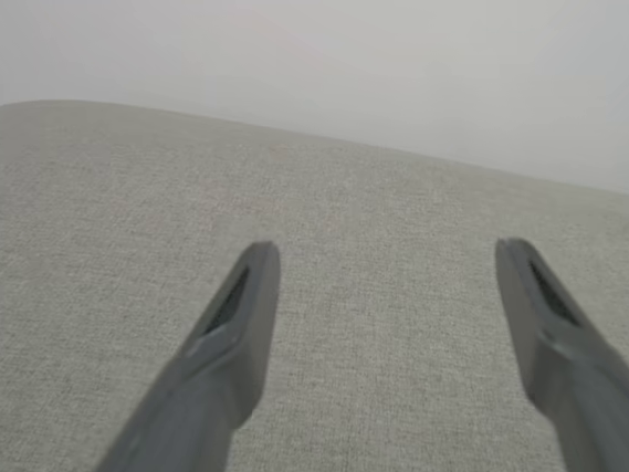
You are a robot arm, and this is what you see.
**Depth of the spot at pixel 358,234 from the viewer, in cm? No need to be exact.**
36 centimetres.

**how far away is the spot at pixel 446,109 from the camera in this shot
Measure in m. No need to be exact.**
0.65 metres.

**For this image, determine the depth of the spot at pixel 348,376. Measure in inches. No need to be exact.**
11 inches.

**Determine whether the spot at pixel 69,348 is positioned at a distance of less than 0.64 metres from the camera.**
Yes.

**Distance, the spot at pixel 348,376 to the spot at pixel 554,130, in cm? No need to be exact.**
52 centimetres.

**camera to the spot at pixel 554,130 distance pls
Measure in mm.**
651 millimetres.

